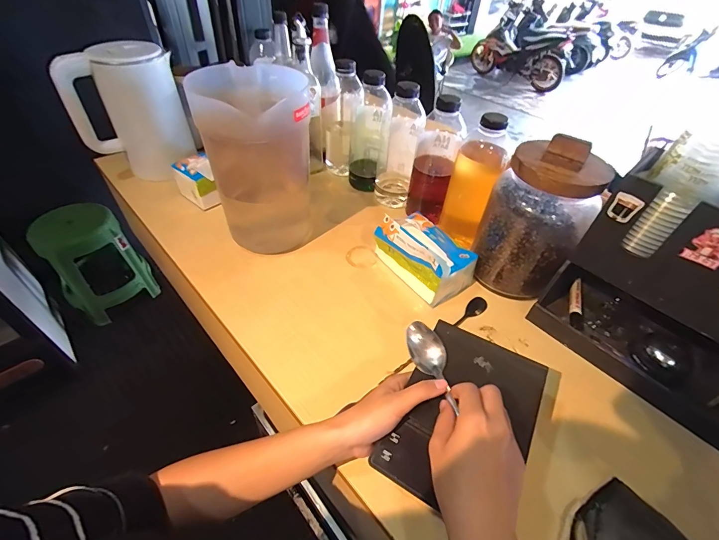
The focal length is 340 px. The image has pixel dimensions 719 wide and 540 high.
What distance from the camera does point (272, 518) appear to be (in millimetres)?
1105

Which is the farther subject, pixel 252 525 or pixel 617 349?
pixel 252 525

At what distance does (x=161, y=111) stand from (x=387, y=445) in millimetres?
756

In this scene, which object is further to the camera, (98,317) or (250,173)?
(98,317)

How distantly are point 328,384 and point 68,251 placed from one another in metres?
1.531

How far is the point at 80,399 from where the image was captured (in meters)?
1.370

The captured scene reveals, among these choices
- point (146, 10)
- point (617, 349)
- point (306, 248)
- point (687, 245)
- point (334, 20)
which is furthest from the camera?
point (334, 20)

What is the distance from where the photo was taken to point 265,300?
1.798ft

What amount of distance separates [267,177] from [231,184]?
0.065 meters

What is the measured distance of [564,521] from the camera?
35.2 centimetres

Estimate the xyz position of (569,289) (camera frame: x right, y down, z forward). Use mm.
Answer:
(337, 31, 550)

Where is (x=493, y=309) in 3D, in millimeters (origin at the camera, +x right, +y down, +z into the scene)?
(212, 62, 541)

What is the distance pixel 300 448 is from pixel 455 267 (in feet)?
1.055

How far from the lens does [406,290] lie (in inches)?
22.35

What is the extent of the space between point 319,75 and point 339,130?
0.117 m

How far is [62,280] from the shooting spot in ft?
5.140

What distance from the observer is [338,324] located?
0.521 m

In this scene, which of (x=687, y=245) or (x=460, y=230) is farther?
(x=460, y=230)

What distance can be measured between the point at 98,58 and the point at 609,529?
97.3cm

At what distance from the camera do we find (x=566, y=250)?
19.33 inches

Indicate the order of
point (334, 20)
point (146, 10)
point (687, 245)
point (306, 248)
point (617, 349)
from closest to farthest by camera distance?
point (687, 245) < point (617, 349) < point (306, 248) < point (146, 10) < point (334, 20)

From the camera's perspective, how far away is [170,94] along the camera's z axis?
2.277 ft

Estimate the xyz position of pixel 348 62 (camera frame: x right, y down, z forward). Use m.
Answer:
(-0.021, -0.394, 0.650)
